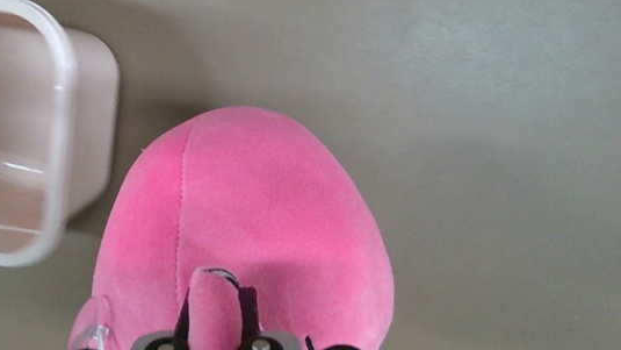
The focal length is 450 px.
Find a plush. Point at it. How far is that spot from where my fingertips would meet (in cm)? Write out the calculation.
Where the fingertips would meet: pixel (222, 311), depth ≈ 16.4 cm
Plush: pixel (238, 192), depth ≈ 18.7 cm
Ahead = object depth - fingertip depth = 18.7 - 16.4 = 2.3 cm
Right of the fingertips ≈ 0.5 cm
Down from the fingertips ≈ -4.1 cm
Straight-line distance = √(ahead² + right² + down²) = √(2.3² + 0.5² + (-4.1)²) = 4.7 cm
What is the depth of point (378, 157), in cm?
46.2
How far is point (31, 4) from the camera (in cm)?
35.2
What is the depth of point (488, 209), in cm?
45.0
